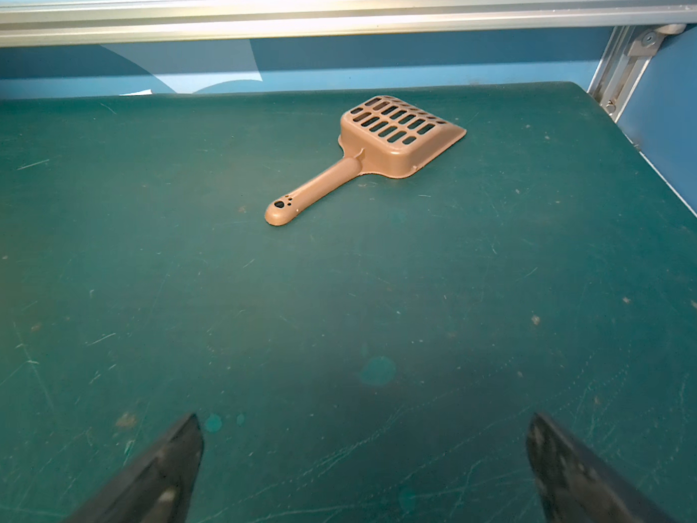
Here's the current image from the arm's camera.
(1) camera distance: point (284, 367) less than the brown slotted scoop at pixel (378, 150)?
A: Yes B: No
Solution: A
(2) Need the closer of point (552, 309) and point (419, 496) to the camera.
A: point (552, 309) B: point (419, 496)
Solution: B
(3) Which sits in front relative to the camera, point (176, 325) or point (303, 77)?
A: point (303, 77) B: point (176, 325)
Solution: B
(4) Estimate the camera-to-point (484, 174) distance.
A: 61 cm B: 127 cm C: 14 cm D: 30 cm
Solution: D
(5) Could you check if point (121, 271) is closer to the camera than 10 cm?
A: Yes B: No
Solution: B
